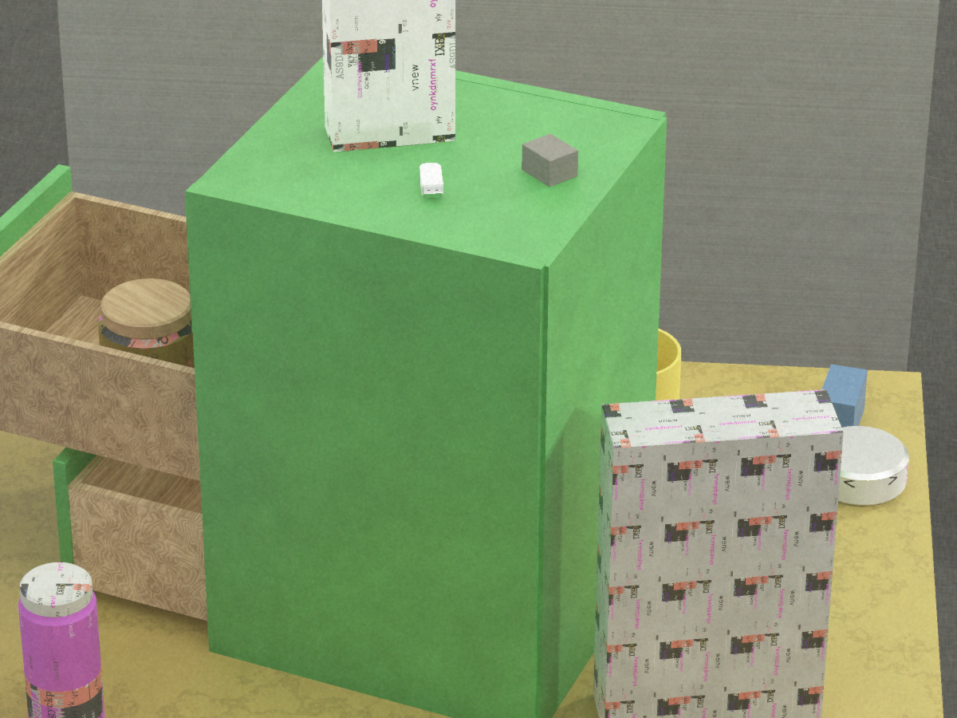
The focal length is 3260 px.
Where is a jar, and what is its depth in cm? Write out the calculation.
Pixel: (61, 643)
Endpoints: (21, 644), (98, 638)
Span in the image = sqrt((98 - 21)^2 + (644 - 638)^2) = 77 px
True span ≈ 6.0 cm
Distance = focal length * true span / span in the image = 3260 * 6.0 / 77 = 254.0 cm
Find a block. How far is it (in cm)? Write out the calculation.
Pixel: (549, 159)
Endpoints: (521, 159), (577, 159)
Span in the image = 577 - 521 = 56 px
True span ≈ 4.4 cm
Distance = focal length * true span / span in the image = 3260 * 4.4 / 56 = 256.1 cm
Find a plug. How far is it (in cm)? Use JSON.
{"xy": [431, 180], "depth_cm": 248.2}
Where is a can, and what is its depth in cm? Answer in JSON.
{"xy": [872, 467], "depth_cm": 289.5}
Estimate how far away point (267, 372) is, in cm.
254.4
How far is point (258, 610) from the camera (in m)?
2.677
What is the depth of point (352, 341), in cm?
249.4
